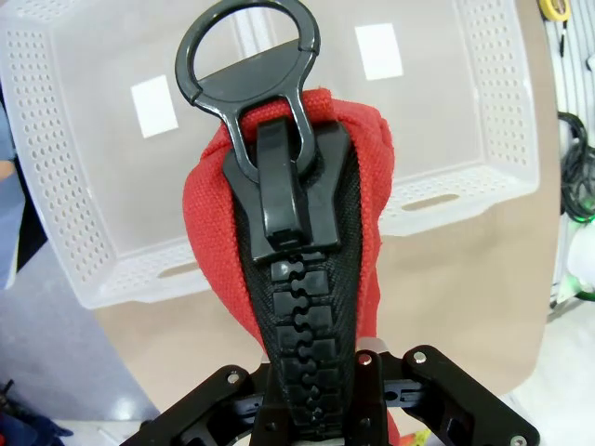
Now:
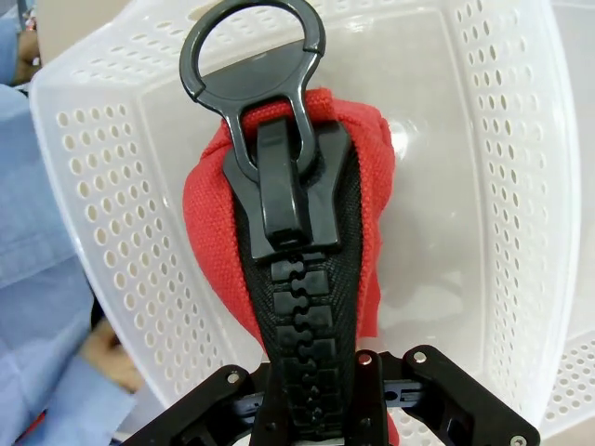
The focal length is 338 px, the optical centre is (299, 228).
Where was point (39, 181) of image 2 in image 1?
out of view
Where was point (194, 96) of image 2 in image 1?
on the gripper
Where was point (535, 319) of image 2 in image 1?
hidden
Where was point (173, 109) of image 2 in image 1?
[68, 31]
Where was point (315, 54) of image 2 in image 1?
on the gripper
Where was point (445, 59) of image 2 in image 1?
out of view
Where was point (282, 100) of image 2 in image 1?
moved
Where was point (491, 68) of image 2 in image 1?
out of view
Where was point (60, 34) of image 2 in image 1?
out of view
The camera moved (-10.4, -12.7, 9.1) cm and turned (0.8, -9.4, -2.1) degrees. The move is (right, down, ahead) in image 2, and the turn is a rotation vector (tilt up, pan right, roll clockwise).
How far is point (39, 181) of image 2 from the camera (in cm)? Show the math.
Same point in image 1: out of view, so can't triangulate
Estimated depth ≈ 22.0 cm
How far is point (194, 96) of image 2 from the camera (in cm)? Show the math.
Same point in image 1: it moves with the camera, so can't triangulate
Estimated depth ≈ 8.4 cm
